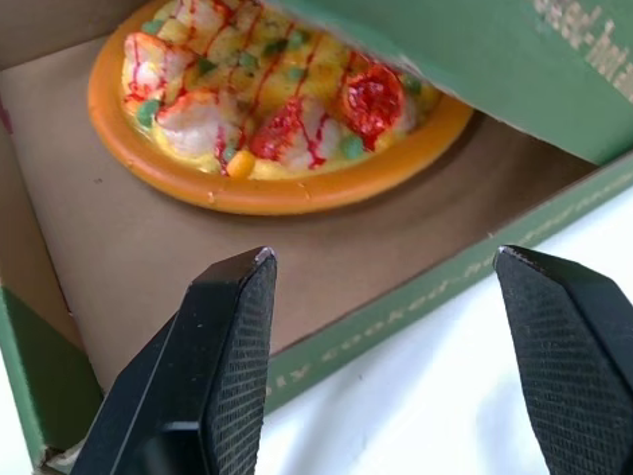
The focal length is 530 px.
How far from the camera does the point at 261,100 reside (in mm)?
207

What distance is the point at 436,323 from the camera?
173mm

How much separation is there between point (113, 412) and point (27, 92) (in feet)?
0.771

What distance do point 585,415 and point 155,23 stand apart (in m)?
0.246

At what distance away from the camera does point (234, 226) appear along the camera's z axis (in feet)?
0.653

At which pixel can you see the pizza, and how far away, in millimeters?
(274, 113), 199 millimeters

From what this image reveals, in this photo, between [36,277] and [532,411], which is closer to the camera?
[532,411]

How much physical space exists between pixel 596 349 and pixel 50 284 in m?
0.166

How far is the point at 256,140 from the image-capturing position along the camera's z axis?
0.638 ft

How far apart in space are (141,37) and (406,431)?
7.13 inches

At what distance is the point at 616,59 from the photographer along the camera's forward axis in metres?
0.133

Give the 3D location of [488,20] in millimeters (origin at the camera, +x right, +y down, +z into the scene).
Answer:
(34, -43, 102)

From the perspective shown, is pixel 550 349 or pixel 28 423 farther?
pixel 28 423

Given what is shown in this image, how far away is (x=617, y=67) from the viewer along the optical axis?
135 millimetres

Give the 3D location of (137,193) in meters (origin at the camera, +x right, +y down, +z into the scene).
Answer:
(-0.071, -0.018, 0.213)

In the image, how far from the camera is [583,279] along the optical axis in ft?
0.247

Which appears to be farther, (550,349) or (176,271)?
(176,271)

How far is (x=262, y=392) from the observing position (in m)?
0.093
